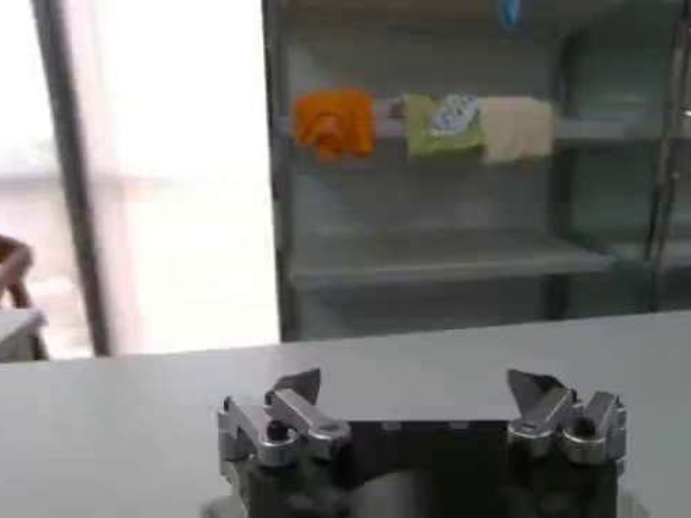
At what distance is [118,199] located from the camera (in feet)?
5.530

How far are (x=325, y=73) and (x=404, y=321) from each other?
2.754 feet

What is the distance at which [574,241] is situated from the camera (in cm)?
144.7

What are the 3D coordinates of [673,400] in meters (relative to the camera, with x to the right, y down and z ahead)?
(0.343, 0.148, 0.451)

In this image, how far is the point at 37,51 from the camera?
5.187ft

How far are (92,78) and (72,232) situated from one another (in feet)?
1.715

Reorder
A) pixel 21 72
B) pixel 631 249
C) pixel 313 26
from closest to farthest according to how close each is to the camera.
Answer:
pixel 631 249
pixel 313 26
pixel 21 72

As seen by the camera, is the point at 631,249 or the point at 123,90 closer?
the point at 631,249

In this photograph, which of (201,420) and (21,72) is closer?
(201,420)

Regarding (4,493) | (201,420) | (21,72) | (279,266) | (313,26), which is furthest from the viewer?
(21,72)

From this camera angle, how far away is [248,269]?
1752 mm

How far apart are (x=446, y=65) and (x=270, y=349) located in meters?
1.206

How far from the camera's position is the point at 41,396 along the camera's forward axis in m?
0.518

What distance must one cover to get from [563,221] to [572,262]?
1.170 ft

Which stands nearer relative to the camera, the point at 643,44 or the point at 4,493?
the point at 4,493

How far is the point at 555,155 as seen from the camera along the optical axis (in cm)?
152.1

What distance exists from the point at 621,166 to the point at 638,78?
9.09 inches

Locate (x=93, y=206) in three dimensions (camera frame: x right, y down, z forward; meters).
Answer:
(-0.867, -0.182, 1.690)

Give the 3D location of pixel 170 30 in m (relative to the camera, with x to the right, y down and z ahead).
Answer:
(-0.560, -0.739, 1.561)

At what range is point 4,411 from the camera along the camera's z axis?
491 mm

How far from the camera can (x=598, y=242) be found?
4.378ft

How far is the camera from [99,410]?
486 mm

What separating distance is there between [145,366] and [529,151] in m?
0.989
